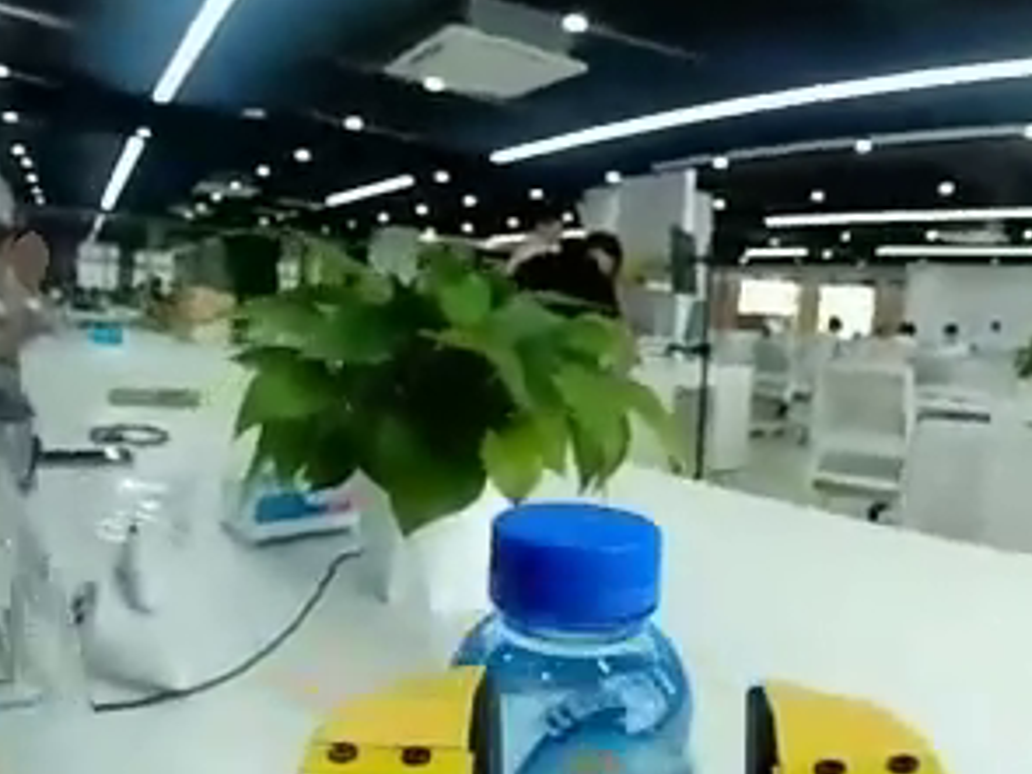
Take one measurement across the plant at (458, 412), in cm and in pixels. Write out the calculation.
Real size ≈ 19.5 cm
Endpoints: (458, 257), (458, 509)
Apparent size = 509 - 257 = 252 px
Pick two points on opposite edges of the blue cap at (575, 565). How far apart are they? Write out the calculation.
Real size ≈ 3.7 cm
Endpoints: (491, 565), (659, 565)
Apparent size = 659 - 491 = 168 px
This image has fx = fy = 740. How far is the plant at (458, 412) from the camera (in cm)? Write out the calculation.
Depth = focal length · real size / apparent size = 740 · 19.5 / 252 = 57.3 cm
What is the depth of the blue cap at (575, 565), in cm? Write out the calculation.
Depth = focal length · real size / apparent size = 740 · 3.7 / 168 = 16.3 cm
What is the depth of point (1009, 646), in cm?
56.0
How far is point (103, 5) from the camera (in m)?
3.201
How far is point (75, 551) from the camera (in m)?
0.577
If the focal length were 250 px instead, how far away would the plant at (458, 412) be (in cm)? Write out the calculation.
Depth = focal length · real size / apparent size = 250 · 19.5 / 252 = 19.3 cm
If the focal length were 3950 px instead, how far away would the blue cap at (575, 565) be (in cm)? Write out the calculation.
Depth = focal length · real size / apparent size = 3950 · 3.7 / 168 = 87.0 cm
